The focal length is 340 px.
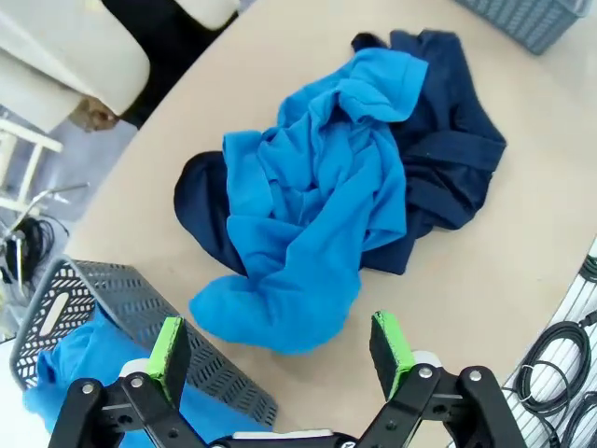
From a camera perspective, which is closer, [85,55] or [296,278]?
[296,278]

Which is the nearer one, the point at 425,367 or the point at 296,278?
the point at 425,367

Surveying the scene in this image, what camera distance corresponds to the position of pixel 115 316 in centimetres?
27.8

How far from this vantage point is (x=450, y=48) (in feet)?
1.149

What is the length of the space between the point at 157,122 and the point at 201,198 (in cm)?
15.2

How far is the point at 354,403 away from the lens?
366mm

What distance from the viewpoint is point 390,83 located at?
0.334m

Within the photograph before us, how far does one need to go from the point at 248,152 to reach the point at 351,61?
0.557 ft

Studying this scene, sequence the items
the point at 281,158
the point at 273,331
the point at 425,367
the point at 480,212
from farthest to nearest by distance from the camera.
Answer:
1. the point at 480,212
2. the point at 281,158
3. the point at 273,331
4. the point at 425,367

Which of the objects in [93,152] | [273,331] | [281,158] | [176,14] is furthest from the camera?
[93,152]

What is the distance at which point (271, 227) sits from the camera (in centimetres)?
29.9

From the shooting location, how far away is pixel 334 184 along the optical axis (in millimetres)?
307

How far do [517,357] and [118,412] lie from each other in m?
0.435

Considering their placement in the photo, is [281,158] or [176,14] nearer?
[281,158]

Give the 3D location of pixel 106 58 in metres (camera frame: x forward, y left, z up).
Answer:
(0.443, 0.312, 0.275)

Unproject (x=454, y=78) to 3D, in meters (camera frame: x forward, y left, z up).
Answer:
(0.347, -0.187, 0.176)

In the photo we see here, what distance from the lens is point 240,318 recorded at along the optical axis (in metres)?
0.266

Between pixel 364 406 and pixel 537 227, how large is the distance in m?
0.309

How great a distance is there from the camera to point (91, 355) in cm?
22.4

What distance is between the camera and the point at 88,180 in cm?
143.1

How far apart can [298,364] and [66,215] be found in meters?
1.602

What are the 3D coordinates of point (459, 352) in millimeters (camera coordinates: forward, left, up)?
(353, -193, -150)

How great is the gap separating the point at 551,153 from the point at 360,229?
30.0 cm
